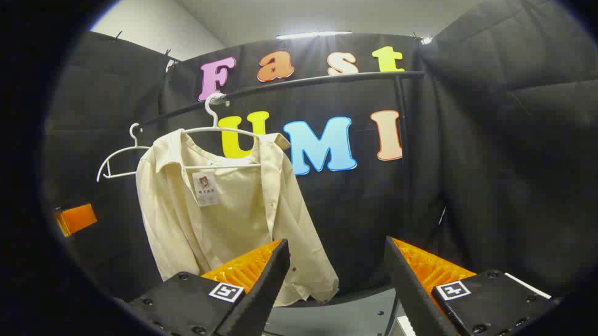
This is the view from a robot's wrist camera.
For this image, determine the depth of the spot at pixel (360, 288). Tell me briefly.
116.1 cm or so.
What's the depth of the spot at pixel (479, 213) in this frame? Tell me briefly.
58.7 cm, roughly.
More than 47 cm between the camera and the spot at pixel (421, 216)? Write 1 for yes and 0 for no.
1
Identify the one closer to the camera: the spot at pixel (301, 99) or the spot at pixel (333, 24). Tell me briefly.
The spot at pixel (301, 99) is closest.
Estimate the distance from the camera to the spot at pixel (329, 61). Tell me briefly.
I'd estimate 105.7 cm.
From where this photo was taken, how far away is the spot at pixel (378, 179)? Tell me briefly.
The depth is 106.3 cm.
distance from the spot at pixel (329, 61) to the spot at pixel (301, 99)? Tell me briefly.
roughly 35.3 cm
